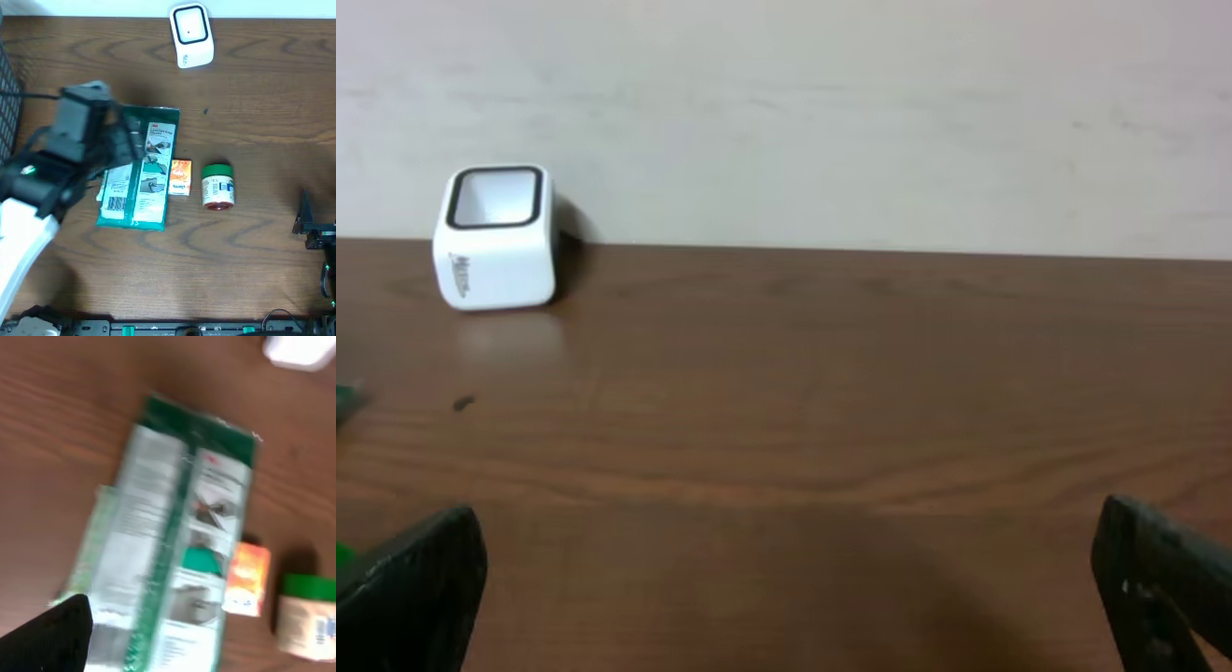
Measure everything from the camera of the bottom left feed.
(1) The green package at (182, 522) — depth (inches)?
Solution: 11.9 in
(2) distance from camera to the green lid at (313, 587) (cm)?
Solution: 31.9 cm
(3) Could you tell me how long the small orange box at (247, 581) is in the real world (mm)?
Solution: 73 mm
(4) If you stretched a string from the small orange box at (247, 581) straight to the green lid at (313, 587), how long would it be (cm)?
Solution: 6.9 cm
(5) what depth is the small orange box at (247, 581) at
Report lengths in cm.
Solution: 32.8 cm
